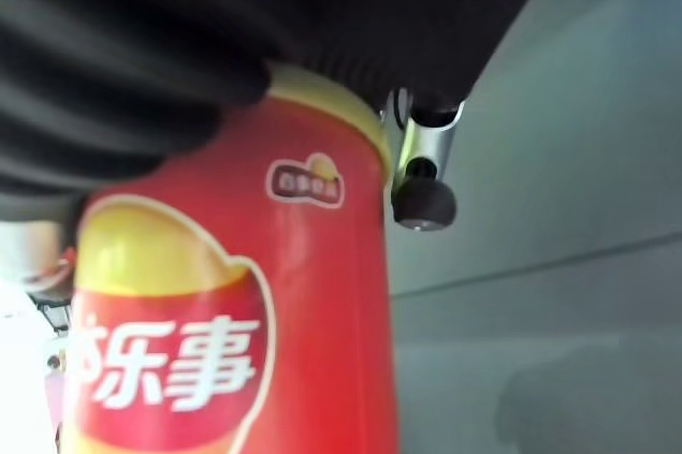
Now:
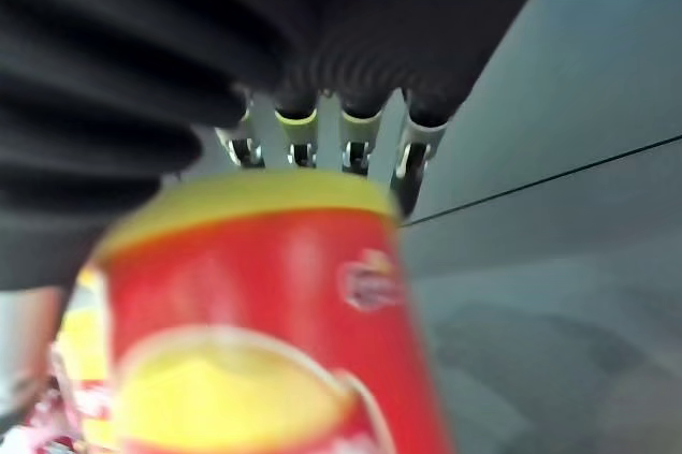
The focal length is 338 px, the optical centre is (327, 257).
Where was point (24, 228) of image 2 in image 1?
moved
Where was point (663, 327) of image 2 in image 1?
out of view
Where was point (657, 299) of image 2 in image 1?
out of view
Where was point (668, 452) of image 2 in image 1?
out of view
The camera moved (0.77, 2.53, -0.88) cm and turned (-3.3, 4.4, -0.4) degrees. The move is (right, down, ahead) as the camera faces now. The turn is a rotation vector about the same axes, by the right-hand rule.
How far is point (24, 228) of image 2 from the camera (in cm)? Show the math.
In image 1: it moved, so can't triangulate
Estimated depth ~ 6.2 cm
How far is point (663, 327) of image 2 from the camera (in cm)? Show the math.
In image 1: out of view, so can't triangulate
Estimated depth ~ 13.5 cm
